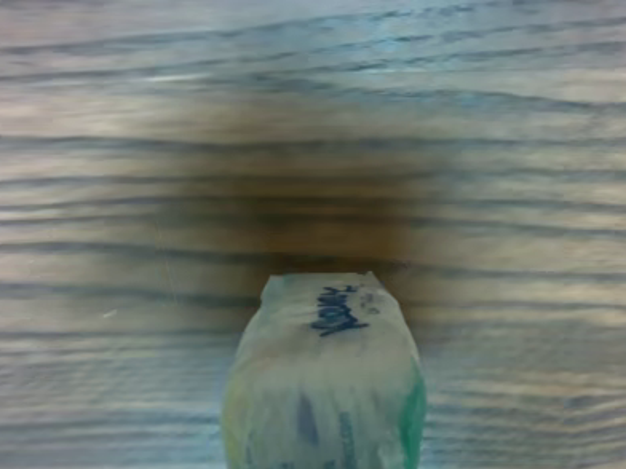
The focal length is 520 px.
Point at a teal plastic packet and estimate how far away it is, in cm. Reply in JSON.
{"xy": [324, 393], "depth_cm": 6.7}
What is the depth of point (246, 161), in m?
0.106
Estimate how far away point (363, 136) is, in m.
0.106
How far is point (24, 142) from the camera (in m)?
0.104
